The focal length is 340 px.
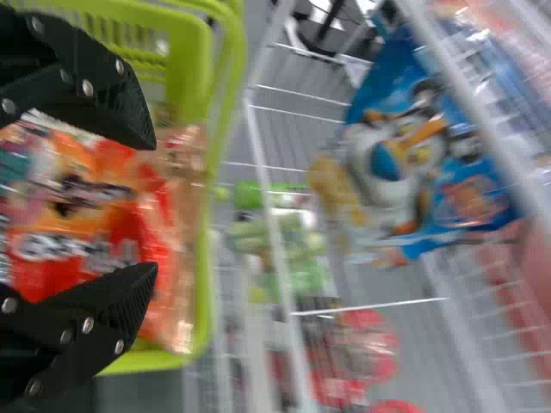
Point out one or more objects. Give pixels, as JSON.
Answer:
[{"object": "green basket", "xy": [204, 52]}, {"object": "orange-red snack bag", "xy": [78, 216]}]

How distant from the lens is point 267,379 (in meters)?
0.582

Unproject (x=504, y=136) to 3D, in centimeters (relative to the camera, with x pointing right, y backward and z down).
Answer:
(21.6, -32.4, -6.6)

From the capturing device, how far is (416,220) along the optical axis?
371 mm

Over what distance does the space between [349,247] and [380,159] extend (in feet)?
0.389

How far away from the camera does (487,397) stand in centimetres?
43.3

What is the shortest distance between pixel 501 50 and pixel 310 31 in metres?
2.033

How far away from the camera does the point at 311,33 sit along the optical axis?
2141mm

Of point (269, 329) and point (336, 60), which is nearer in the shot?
point (269, 329)

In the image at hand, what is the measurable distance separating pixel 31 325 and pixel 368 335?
458 mm

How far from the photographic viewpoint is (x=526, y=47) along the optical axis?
0.362 meters

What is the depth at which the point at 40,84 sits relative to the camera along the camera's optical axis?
0.094 metres

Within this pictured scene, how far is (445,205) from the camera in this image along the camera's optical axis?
0.350 m

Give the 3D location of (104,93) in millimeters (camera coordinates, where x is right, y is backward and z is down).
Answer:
(-62, -120, -40)

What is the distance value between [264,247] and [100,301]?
557 mm

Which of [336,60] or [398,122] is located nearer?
[398,122]

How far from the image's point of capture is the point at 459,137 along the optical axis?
0.345m

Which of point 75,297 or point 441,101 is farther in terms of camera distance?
point 441,101
